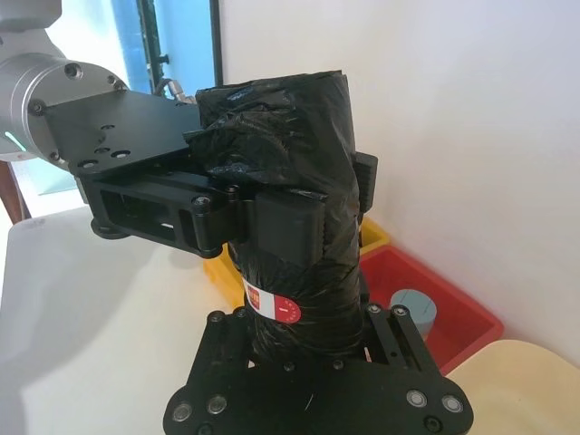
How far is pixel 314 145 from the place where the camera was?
0.327ft

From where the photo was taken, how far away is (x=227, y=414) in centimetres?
9.8

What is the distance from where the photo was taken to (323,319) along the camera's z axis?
0.12 m

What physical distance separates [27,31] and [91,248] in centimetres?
45.3

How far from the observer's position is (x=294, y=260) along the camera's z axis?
0.10m

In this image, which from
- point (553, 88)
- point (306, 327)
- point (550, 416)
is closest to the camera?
point (306, 327)

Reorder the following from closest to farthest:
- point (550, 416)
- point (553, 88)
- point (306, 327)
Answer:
point (306, 327)
point (553, 88)
point (550, 416)

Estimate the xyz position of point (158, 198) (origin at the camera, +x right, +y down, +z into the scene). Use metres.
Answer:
(-0.037, -0.005, 0.098)

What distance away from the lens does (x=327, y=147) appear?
10.1 centimetres

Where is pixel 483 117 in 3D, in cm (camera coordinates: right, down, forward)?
(19.9, -10.4, 36.6)

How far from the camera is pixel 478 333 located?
0.41 metres

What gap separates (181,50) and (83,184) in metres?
1.24

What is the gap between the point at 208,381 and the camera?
0.355ft

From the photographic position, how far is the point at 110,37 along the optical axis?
175.0 centimetres

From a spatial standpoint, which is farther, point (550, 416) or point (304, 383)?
point (550, 416)

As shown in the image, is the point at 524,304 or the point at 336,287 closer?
the point at 336,287

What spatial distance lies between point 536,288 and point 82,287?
1.880 feet

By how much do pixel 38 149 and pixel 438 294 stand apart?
42.6 centimetres

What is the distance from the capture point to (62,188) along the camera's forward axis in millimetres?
2133

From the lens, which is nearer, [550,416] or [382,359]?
[382,359]

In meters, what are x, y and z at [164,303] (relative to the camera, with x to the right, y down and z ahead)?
(-0.174, 0.118, 0.487)

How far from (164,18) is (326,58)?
982mm

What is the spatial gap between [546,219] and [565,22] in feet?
0.56
